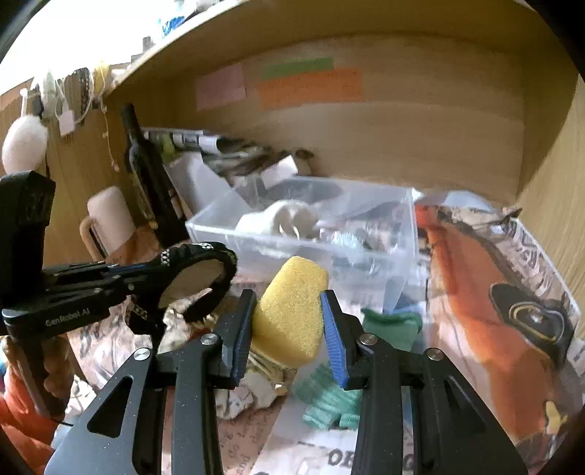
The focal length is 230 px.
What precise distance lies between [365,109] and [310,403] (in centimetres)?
41.3

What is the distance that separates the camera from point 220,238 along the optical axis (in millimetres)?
248

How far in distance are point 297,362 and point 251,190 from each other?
0.318 metres

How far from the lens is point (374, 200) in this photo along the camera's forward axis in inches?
12.44

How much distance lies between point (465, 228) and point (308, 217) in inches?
11.47

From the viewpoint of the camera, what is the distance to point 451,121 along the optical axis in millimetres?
262

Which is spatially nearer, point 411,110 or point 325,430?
point 325,430

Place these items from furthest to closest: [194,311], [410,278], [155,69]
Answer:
[155,69] > [410,278] > [194,311]

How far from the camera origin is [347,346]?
0.072 meters

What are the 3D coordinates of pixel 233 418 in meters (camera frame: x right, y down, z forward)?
(-0.042, 0.136, 0.132)

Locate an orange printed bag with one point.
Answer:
(486, 311)

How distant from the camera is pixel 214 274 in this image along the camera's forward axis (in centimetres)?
19.7

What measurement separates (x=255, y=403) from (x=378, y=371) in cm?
12.3

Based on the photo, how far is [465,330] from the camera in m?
0.157

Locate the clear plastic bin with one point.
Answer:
(304,234)

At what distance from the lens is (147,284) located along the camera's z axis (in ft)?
0.483

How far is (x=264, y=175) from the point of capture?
0.397 m

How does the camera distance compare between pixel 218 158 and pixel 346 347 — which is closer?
pixel 346 347

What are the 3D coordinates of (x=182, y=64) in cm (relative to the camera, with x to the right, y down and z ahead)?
(-20.0, -34.0, 29.5)
